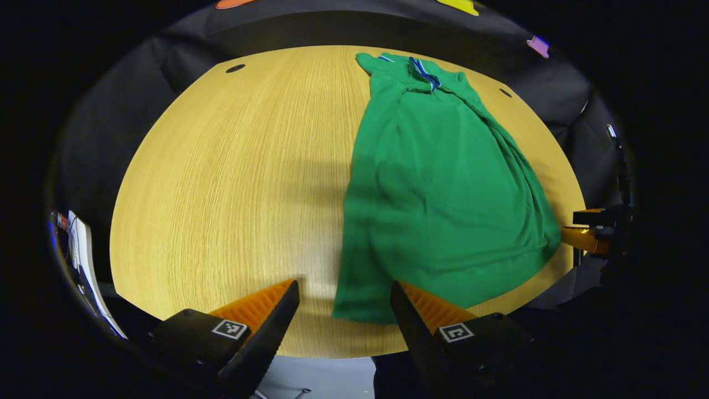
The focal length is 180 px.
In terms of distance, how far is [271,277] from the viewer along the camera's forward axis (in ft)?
0.41

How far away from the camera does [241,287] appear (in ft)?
0.39

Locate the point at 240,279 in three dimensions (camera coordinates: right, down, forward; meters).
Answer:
(-0.100, 0.078, 0.120)

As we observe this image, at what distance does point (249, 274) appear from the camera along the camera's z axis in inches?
4.82

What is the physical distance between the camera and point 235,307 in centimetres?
6.9

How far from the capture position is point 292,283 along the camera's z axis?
0.11 m

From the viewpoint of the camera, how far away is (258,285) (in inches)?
4.75

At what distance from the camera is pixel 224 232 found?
0.13 m

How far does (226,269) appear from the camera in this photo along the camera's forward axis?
12.0cm

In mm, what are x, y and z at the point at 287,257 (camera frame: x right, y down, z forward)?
(-54, 51, 132)

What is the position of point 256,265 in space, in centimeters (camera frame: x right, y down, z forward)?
(-8.2, 6.1, 12.6)

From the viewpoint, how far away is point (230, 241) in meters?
0.13
